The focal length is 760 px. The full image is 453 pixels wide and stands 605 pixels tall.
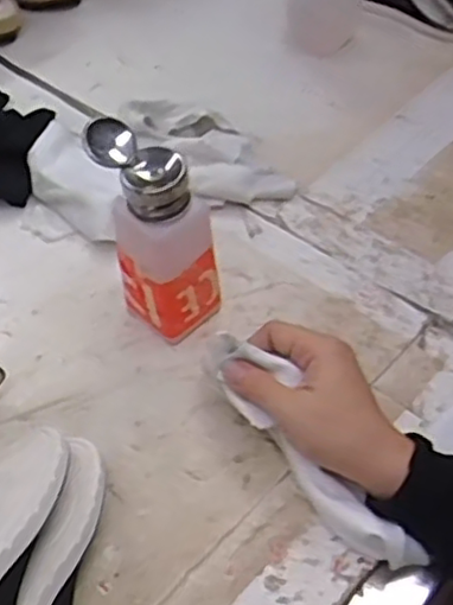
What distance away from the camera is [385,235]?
62.6 centimetres

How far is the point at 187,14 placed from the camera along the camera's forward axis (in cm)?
80.7

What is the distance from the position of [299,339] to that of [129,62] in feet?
1.413

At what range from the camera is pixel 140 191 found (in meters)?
0.458

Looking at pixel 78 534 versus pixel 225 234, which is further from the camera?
pixel 225 234

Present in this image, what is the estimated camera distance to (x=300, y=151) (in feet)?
2.239

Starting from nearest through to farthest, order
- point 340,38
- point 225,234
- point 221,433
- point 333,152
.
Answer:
point 221,433, point 225,234, point 333,152, point 340,38

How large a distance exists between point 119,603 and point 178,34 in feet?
1.876

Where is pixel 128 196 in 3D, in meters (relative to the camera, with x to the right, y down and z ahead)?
(-0.061, -0.066, 0.467)

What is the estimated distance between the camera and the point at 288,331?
0.482m

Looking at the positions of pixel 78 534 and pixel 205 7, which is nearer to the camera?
pixel 78 534

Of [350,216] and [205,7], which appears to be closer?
[350,216]

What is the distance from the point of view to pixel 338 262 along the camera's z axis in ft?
1.979

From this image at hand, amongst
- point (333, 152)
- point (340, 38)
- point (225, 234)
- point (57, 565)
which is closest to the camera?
point (57, 565)

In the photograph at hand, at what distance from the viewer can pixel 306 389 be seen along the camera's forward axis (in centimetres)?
45.7

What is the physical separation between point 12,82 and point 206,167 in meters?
0.258

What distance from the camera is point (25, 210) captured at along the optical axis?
630mm

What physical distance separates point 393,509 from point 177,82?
18.66 inches

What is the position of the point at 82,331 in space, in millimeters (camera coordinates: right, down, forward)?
(-108, 22, 558)

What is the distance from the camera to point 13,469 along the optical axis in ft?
1.393

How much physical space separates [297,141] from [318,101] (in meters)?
0.067

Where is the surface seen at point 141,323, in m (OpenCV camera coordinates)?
(-0.063, 0.015, 0.556)

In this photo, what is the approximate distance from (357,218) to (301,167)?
0.230 feet
